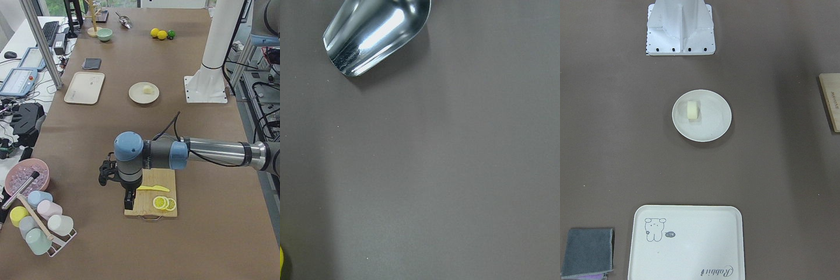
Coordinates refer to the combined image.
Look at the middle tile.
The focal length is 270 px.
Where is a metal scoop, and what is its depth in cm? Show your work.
Location: (374, 35)
Opposite edges: (322, 37), (412, 37)
Size in the image = 412 − 322 = 90 px
Real size ≈ 11.3 cm
Distance from the camera = focal length × real size ÷ size in the image = 270 × 11.3 ÷ 90 = 33.9 cm
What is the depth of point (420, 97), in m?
0.356
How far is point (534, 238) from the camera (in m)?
0.356
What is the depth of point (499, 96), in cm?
35.6
